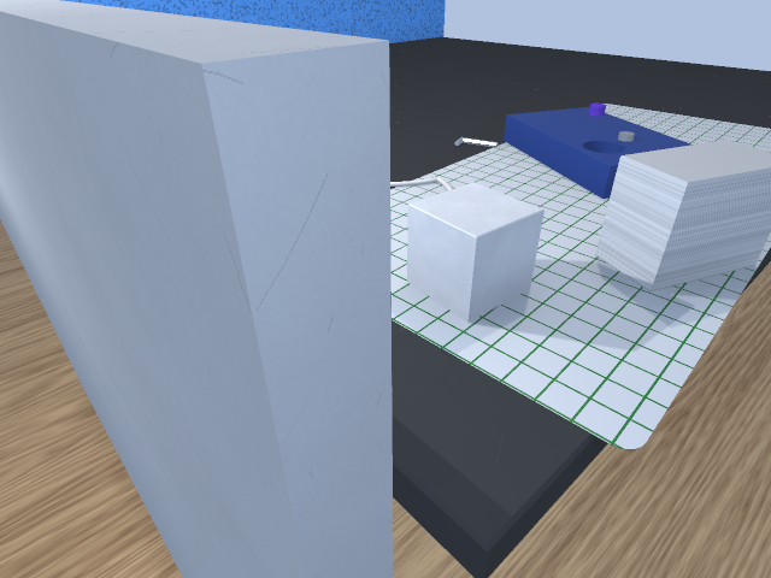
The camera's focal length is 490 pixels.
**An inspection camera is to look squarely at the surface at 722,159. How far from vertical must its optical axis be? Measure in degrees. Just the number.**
0

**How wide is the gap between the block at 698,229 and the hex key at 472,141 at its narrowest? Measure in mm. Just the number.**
265

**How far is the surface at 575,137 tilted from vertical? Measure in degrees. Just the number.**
90

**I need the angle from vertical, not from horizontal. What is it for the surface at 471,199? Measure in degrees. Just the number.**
90

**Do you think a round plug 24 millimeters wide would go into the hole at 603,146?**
Yes.

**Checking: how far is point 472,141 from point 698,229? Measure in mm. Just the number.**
348

